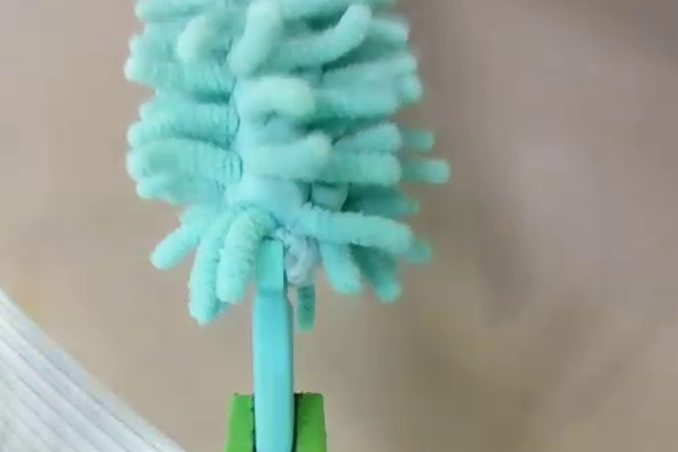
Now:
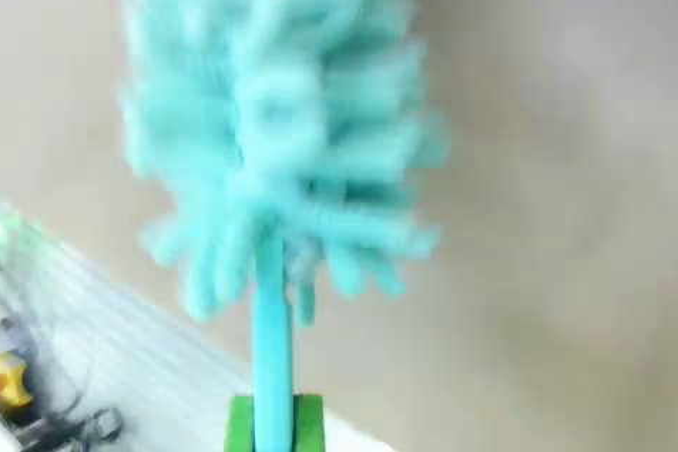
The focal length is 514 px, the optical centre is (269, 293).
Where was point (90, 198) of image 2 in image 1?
[80, 290]
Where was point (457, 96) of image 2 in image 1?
[556, 299]
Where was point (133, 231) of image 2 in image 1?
[134, 344]
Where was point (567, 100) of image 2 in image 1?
[649, 322]
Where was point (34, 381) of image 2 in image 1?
out of view
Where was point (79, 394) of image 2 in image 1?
out of view
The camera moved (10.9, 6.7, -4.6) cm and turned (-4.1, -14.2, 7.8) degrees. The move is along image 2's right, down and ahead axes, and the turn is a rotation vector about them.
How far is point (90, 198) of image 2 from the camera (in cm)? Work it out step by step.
In image 1: (80, 290)
Lens distortion: too large to triangulate
Estimated depth ≈ 42.7 cm
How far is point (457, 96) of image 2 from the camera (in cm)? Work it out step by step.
In image 1: (556, 299)
Lens distortion: too large to triangulate
Estimated depth ≈ 24.8 cm
